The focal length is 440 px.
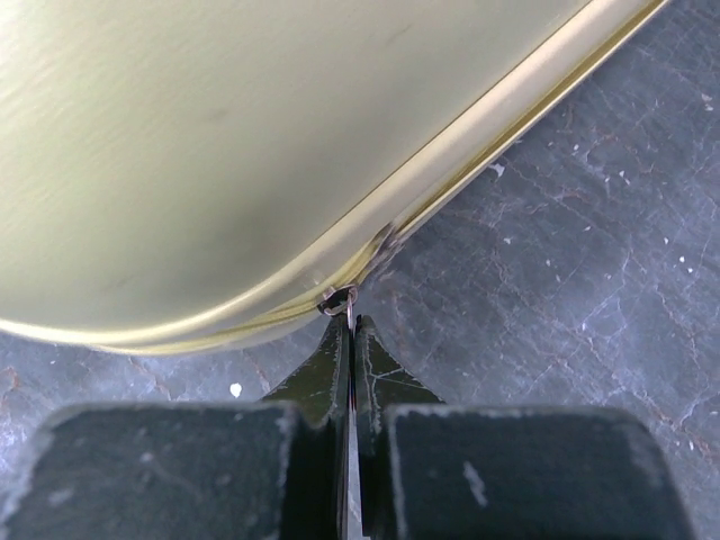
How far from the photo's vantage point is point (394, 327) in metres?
0.25

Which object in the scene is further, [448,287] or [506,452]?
[448,287]

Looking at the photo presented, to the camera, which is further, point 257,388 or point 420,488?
point 257,388

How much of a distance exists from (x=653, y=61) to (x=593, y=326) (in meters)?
0.18

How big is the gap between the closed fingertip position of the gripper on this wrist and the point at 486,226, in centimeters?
14.3

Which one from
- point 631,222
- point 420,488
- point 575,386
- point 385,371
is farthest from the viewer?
point 631,222

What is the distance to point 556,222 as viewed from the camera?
0.857 feet

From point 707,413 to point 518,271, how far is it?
12.3cm

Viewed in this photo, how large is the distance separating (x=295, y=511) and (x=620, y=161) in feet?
0.98

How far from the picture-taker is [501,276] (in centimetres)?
25.5

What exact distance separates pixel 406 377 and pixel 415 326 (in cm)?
15.9

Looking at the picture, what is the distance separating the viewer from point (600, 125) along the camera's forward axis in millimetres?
275

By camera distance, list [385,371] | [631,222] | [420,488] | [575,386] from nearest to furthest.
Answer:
[420,488] → [385,371] → [575,386] → [631,222]

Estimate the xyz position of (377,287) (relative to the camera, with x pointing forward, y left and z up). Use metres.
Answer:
(0.256, -0.010, -0.009)

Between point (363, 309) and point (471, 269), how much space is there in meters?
0.07

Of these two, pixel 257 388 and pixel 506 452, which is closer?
pixel 506 452

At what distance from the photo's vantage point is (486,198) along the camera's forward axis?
0.27 m

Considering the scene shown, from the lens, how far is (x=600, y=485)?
3.0cm

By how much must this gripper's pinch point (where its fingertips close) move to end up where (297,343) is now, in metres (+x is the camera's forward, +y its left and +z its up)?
(0.100, 0.034, -0.024)

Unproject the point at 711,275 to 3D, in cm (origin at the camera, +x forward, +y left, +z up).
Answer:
(25.1, -20.3, -0.2)

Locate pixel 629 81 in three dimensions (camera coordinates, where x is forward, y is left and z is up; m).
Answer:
(0.281, -0.174, 0.123)

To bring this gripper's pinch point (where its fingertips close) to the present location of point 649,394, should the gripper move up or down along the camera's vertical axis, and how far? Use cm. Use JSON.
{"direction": "down", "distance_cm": 5.0}

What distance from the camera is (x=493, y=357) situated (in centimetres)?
24.4

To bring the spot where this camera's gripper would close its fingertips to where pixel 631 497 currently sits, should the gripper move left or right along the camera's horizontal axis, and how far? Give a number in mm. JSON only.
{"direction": "right", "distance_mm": 20}

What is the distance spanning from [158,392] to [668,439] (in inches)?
11.00

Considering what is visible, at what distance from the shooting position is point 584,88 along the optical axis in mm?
281

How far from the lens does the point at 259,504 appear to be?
3.0cm
